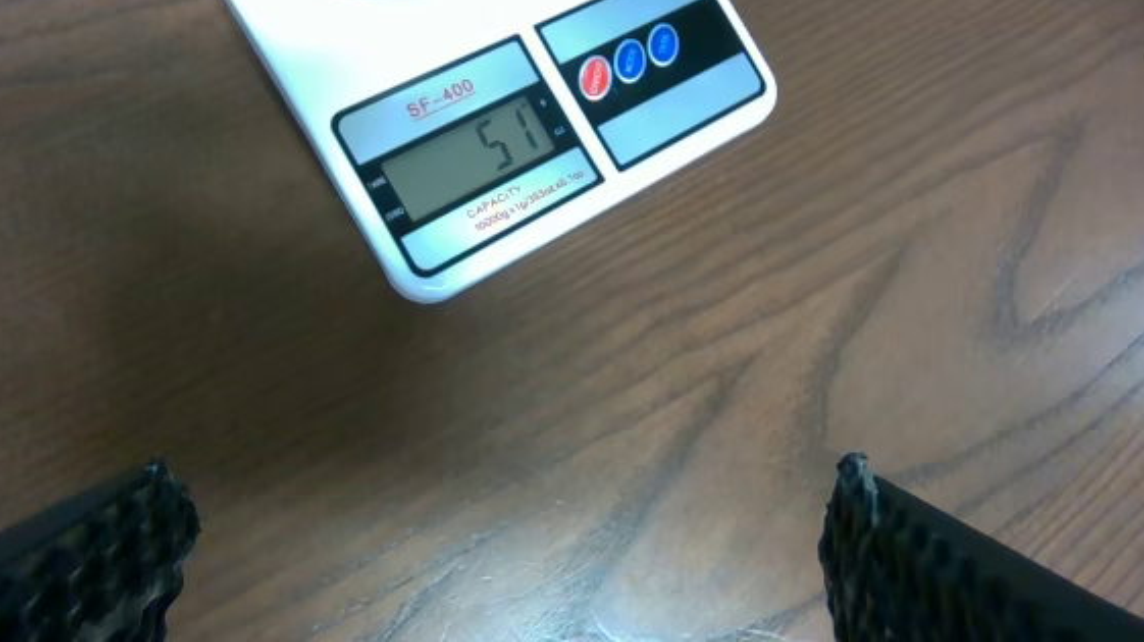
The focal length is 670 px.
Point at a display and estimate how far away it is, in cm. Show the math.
Location: (500, 141)
Opposite edges: (397, 192), (539, 121)
Apparent size = sqrt((539 - 397)^2 + (192 - 121)^2) = 159 px
Actual size: about 5.0 cm
Distance from the camera = focal length * actual size / apparent size = 670 * 5.0 / 159 = 21.1 cm
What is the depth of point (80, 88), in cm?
20.4
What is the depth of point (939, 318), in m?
0.232
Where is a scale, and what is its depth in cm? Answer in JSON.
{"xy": [514, 62], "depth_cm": 21.0}
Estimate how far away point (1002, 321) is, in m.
0.236
